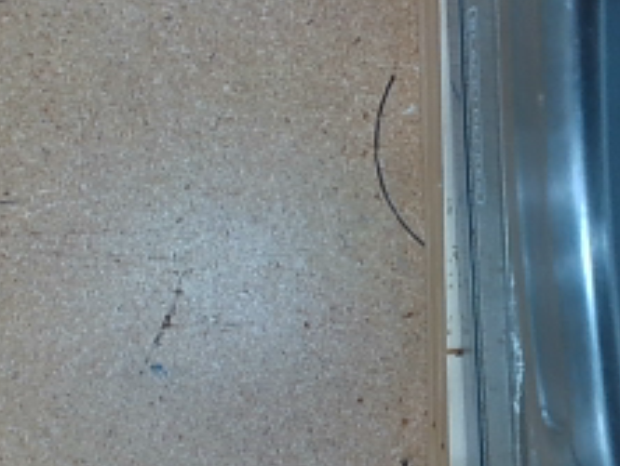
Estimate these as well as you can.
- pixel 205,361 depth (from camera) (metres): 0.385
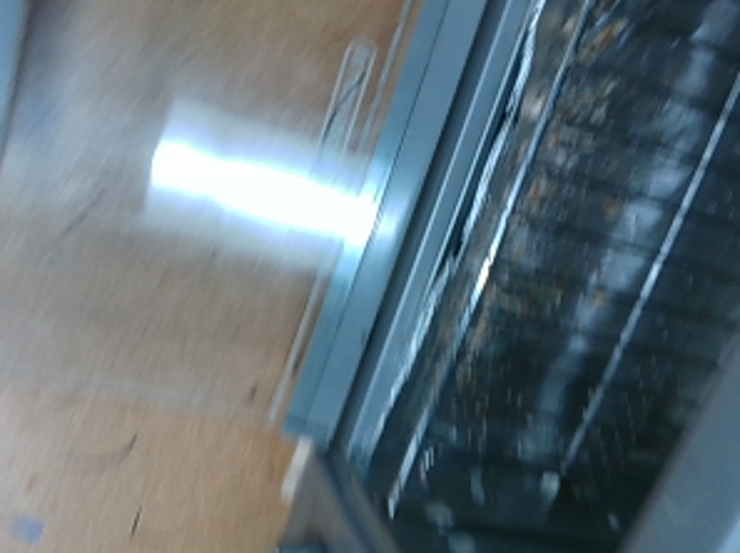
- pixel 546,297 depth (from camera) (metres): 0.348
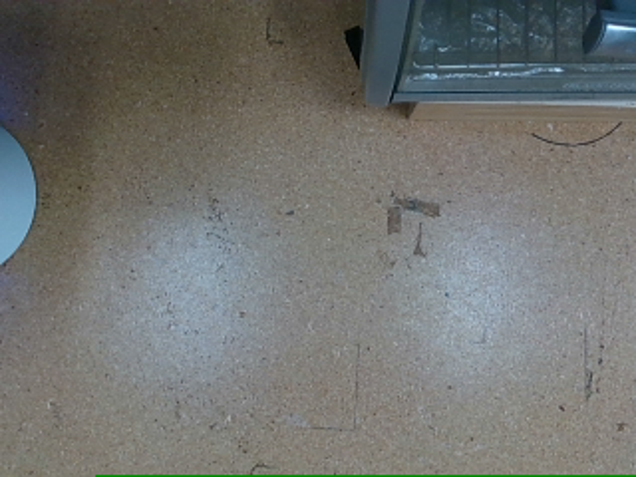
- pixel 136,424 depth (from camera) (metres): 0.519
